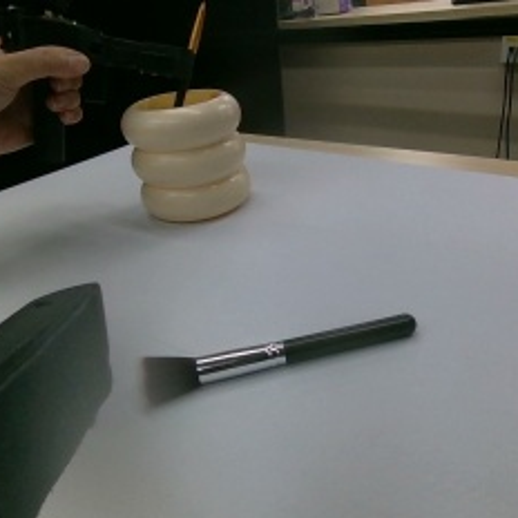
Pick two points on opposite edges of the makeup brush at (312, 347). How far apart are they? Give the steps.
Actual span: about 14.3 cm
Edge pixels: (146, 376), (412, 331)
Span in the image = sqrt((412 - 146)^2 + (376 - 331)^2) = 270 px
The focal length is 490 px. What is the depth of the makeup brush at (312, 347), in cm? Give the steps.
Depth = focal length * actual span / span in the image = 490 * 14.3 / 270 = 26.0 cm
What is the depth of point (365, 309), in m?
0.289
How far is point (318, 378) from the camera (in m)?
0.243
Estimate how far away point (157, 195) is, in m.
0.422
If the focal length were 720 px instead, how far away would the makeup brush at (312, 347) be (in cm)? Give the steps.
Depth = focal length * actual span / span in the image = 720 * 14.3 / 270 = 38.1 cm
